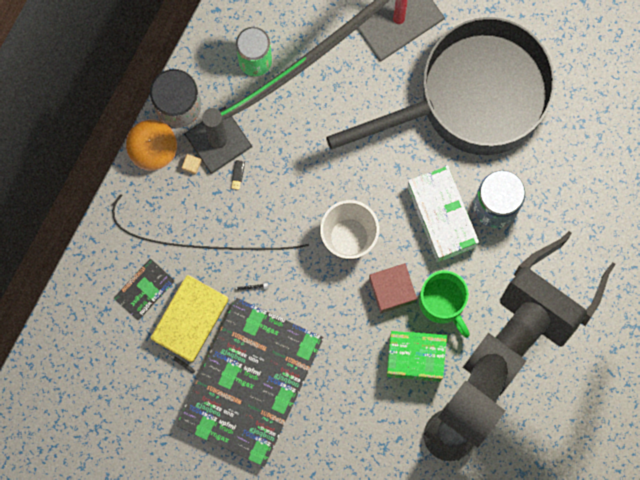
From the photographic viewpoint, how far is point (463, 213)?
12.426ft

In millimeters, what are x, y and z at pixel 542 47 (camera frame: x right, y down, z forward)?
(341, -295, 3773)

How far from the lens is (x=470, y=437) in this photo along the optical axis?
3.19m

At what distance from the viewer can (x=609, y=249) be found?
3849mm

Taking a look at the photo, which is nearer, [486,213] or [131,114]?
[486,213]

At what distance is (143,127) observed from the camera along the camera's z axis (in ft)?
12.49

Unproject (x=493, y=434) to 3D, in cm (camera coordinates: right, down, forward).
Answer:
(26.9, 30.1, 381.3)

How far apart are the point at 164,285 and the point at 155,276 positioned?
20 mm

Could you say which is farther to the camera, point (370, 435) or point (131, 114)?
point (131, 114)

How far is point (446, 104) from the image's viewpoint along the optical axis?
3874 millimetres

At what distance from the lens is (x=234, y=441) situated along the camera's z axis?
12.423ft

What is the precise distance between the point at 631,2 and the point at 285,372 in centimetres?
80.3

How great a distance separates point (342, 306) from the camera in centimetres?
383.9

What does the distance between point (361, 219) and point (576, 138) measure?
36.4 cm

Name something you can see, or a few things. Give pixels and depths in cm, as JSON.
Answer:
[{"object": "block", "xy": [191, 164], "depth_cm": 384.5}, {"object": "mug", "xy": [445, 299], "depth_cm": 383.6}]

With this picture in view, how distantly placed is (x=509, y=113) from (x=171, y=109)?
1.757ft

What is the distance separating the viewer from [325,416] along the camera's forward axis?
3.82 metres
